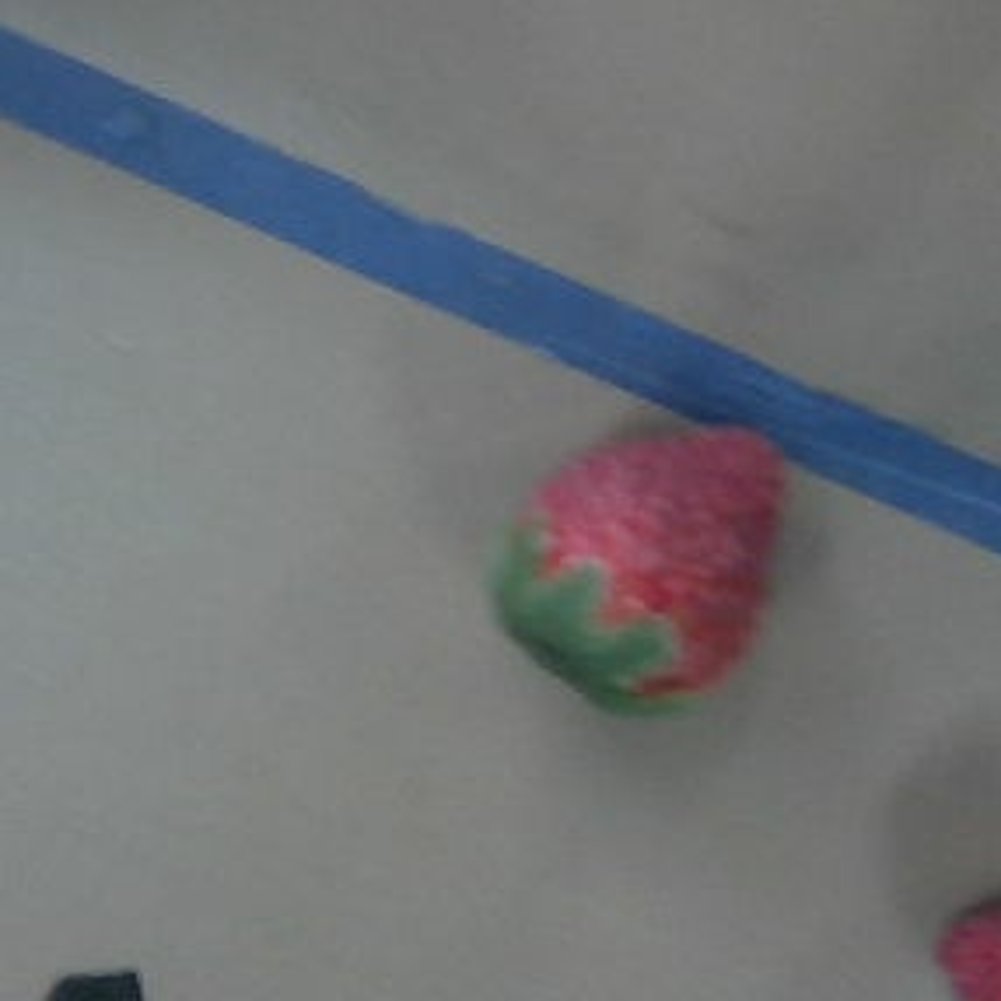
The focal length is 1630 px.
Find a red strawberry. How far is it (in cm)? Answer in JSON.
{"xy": [631, 568], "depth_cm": 17.3}
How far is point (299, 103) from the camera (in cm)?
18.8
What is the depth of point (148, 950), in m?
0.219
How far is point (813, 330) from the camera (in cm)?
19.4
